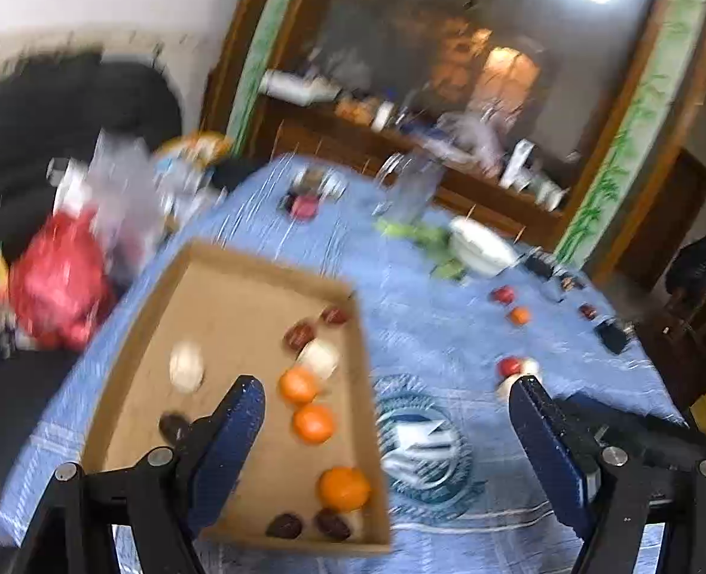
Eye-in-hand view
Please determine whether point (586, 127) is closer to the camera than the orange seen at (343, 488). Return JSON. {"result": false}
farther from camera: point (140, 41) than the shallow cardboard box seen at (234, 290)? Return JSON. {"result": true}
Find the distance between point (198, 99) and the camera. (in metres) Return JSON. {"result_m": 1.498}
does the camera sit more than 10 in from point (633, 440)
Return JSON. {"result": false}
